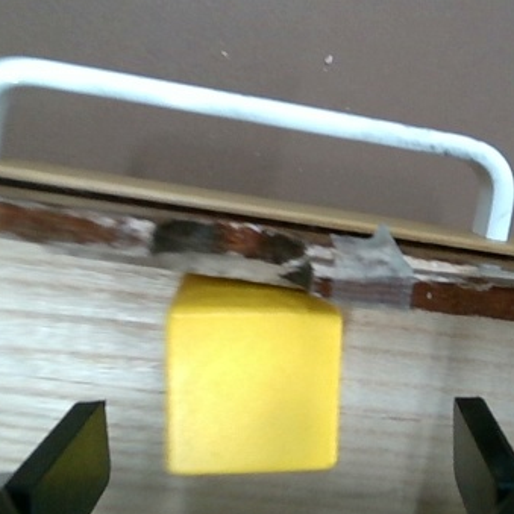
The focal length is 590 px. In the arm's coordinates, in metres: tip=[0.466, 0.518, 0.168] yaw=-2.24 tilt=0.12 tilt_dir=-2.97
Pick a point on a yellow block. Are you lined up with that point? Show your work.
Yellow block: pixel (252, 373)
Where the gripper would land: (282, 410)
Offset right in the picture ≈ -0.008 m
Offset up in the picture ≈ 0.014 m
Picture right, in the arm's axes = (cos(yaw), sin(yaw)) = (cos(-2.24), sin(-2.24)) = (-0.620, -0.784)
Picture up, in the arm's axes = (-sin(yaw), cos(yaw)) = (0.784, -0.620)
Move = offset right × picture right + offset up × picture up = -0.008 × (-0.620, -0.784) + 0.014 × (0.784, -0.620) = (0.016, -0.002) m
Target = tip + move = (0.466, 0.518) + (0.016, -0.002) = (0.482, 0.516) m
Distance to move = √(0.016² + (-0.002)²) = 0.016 m
Lined up (within 0.02 m)? 0.016 < 0.02, so yes
